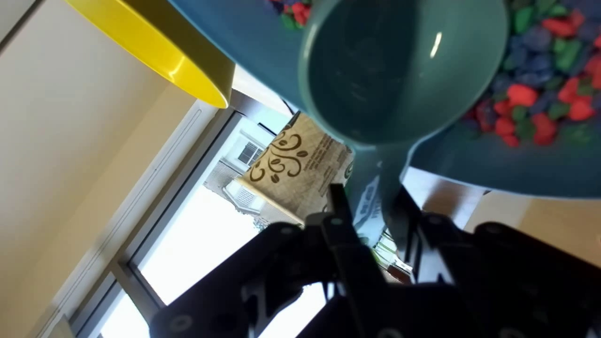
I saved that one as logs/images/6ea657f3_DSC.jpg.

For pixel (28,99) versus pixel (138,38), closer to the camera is pixel (138,38).
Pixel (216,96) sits 0.33 metres from the camera.
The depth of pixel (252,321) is 0.10 metres.
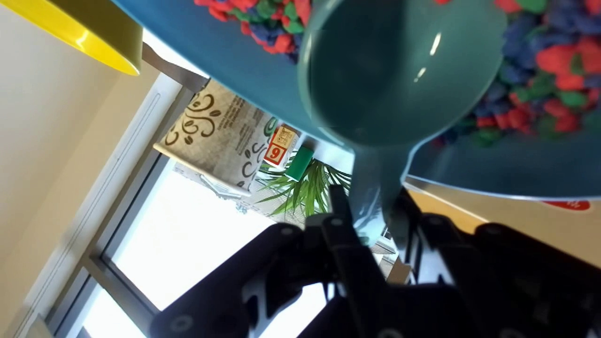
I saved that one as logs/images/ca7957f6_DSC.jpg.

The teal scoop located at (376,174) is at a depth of 0.14 metres.
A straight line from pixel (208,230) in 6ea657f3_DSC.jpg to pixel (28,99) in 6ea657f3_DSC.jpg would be 0.95 metres long.
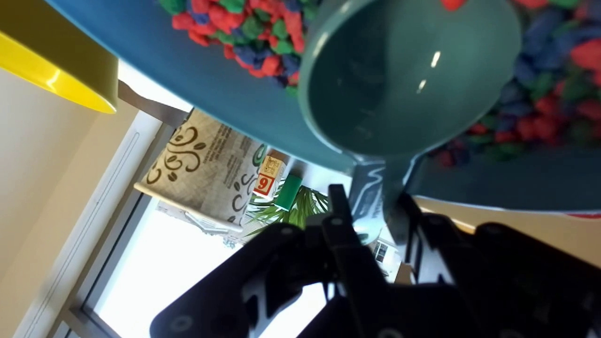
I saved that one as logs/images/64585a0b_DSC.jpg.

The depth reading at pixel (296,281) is 0.12 metres.
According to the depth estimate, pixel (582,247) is 0.16 metres from the camera.
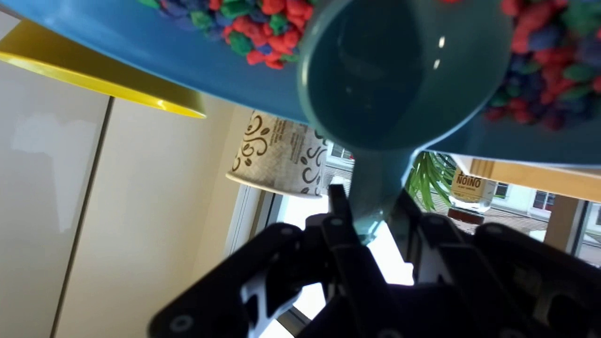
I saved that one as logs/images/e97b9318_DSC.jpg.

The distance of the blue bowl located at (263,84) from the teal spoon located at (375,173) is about 0.07 metres.
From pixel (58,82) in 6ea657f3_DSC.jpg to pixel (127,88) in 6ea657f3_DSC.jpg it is 0.27 metres.
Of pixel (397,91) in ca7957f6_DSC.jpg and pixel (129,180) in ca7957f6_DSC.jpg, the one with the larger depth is pixel (129,180) in ca7957f6_DSC.jpg.
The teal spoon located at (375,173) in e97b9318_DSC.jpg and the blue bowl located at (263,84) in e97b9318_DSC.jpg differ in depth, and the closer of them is the teal spoon.
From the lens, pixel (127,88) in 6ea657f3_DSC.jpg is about 1.56 metres away.
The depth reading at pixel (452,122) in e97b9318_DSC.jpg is 0.12 metres.
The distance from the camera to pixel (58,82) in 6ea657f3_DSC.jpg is 1.35 metres.
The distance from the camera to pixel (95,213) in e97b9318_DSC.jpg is 1.47 metres.
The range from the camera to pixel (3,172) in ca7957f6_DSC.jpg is 1.35 metres.
